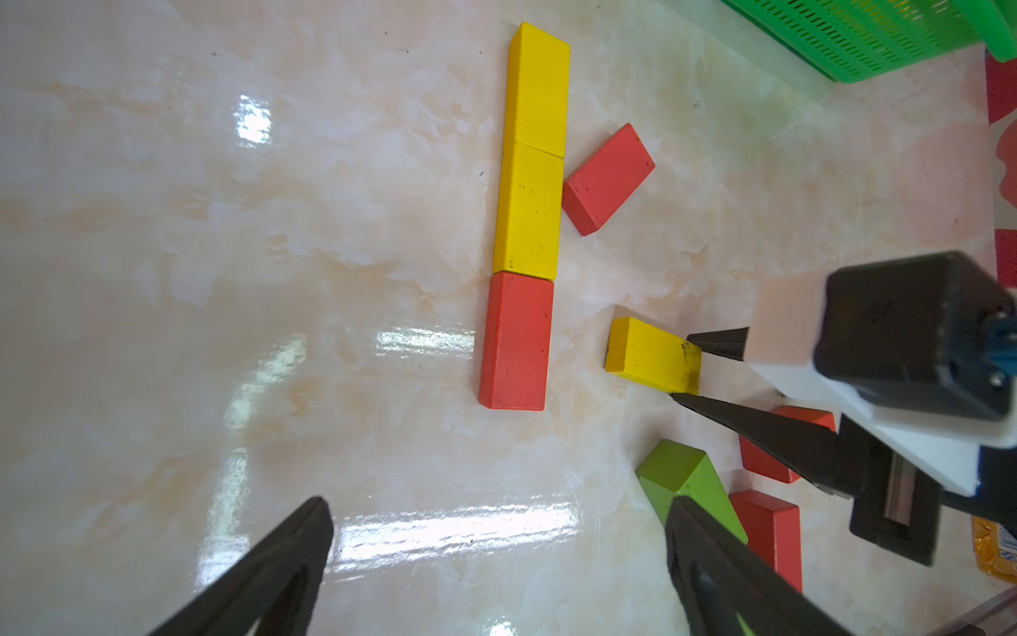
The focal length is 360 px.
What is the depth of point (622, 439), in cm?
20.7
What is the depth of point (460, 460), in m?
0.167
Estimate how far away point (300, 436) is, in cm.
14.0
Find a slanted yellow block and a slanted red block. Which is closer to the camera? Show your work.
Slanted yellow block: at (651, 356), depth ≈ 19.9 cm
Slanted red block: at (764, 467), depth ≈ 23.6 cm
Comparison: 19.9 < 23.6
Answer: slanted yellow block
